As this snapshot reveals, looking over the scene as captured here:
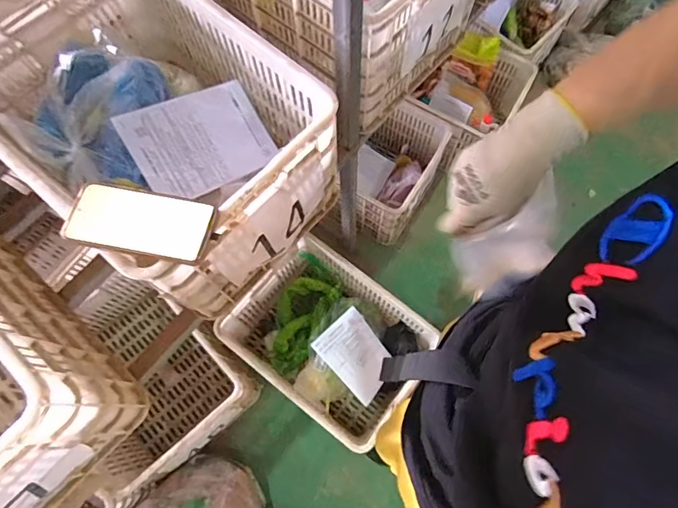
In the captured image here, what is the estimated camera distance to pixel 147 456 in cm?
121.1

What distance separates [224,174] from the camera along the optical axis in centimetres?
72.7

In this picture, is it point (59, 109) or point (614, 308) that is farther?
point (59, 109)

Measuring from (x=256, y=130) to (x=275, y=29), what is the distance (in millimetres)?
199

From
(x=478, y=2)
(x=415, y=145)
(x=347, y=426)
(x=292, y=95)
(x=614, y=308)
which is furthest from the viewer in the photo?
(x=415, y=145)

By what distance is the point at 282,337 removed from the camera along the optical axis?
3.901 feet

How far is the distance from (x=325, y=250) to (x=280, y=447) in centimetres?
58.5

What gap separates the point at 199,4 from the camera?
65.2 centimetres

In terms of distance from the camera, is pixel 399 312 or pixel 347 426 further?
pixel 347 426

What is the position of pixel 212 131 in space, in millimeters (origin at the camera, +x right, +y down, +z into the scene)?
(-199, -196, 719)

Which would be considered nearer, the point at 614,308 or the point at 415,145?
the point at 614,308

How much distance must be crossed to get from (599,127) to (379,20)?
401 millimetres

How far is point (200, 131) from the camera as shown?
71.1 centimetres

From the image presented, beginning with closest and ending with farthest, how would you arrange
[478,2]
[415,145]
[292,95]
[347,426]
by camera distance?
[292,95] → [478,2] → [347,426] → [415,145]

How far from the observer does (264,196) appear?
1.956 feet

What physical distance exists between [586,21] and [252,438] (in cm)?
188.5

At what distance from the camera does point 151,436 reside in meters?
1.238

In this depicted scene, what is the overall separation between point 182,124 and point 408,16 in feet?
1.310

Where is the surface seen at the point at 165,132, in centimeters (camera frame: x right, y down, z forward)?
(-25.9, -18.4, 68.5)

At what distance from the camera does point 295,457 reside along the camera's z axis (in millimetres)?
1260

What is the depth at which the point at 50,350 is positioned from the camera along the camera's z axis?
0.591 m

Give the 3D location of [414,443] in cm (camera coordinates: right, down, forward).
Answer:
(8.0, 20.0, 45.5)

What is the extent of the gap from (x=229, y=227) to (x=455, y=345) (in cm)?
32.2
